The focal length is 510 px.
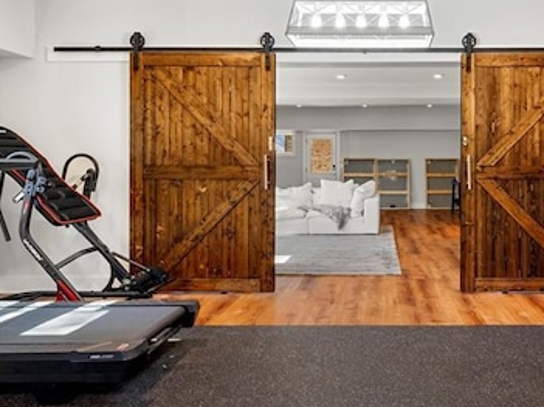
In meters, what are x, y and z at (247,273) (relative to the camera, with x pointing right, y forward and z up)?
(-0.19, 4.25, -0.57)

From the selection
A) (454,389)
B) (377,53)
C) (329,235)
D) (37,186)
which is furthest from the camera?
(329,235)

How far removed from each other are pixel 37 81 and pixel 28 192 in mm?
1448

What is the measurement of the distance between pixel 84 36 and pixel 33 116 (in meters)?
0.80

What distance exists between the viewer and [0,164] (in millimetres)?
3003

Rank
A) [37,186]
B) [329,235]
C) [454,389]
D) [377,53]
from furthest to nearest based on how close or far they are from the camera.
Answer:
[329,235] → [377,53] → [37,186] → [454,389]

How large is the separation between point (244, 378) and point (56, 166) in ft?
9.49

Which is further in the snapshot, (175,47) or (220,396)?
(175,47)

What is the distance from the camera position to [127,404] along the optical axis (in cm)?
218

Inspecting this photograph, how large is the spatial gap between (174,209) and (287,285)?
115 centimetres

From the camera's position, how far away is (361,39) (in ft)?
10.1

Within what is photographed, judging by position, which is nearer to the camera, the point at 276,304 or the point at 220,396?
the point at 220,396

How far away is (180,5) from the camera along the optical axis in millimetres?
4233

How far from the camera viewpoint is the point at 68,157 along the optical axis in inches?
176

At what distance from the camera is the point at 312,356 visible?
266cm

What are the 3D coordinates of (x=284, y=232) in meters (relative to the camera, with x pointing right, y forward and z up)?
(0.21, 7.69, -0.43)

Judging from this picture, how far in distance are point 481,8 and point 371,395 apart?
127 inches

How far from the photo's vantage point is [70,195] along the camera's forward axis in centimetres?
375

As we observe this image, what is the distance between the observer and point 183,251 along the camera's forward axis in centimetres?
433

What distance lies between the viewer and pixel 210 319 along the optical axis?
347 cm

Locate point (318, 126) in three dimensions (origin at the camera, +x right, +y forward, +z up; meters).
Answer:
(1.13, 11.98, 1.85)

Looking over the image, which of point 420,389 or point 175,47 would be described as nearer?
point 420,389

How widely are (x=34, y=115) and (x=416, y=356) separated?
11.9ft
